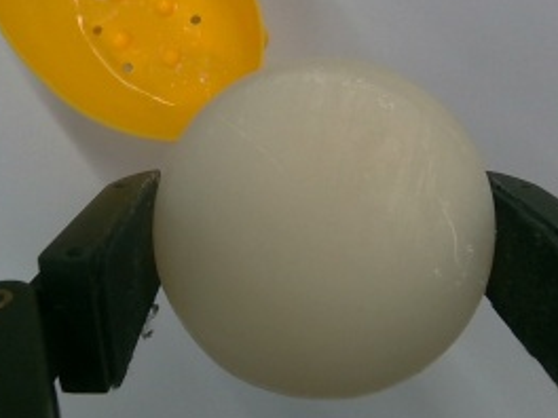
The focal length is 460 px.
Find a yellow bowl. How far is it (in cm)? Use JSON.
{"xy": [121, 1], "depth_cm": 17.7}
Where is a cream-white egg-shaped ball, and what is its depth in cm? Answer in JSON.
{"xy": [326, 218], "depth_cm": 7.9}
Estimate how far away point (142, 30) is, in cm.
17.5
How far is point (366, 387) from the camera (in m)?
0.082
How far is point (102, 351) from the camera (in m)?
0.067
